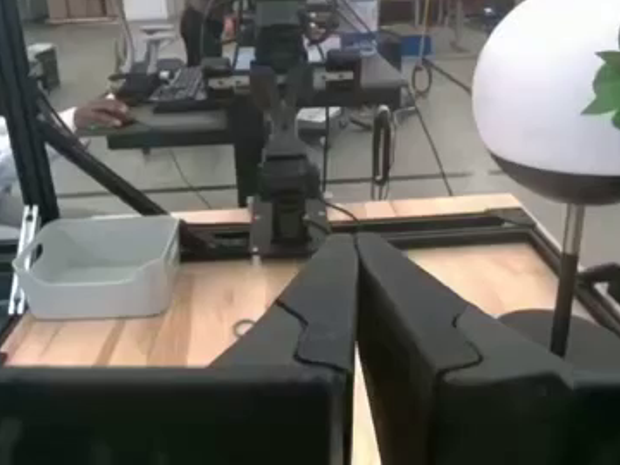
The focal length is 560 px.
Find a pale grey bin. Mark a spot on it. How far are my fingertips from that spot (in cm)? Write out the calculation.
Where the fingertips would meet: pixel (355, 253), depth ≈ 10.9 cm
Pale grey bin: pixel (119, 247), depth ≈ 80.3 cm
Ahead = object depth − fingertip depth = 80.3 − 10.9 = 69.4 cm
Right of the fingertips ≈ -27.1 cm
Down from the fingertips ≈ 10.9 cm
Straight-line distance = √(ahead² + right² + down²) = √(69.4² + (-27.1)² + 10.9²) = 75.3 cm
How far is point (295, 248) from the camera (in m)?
0.83
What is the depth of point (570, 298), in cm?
55.3
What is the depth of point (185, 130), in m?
1.28
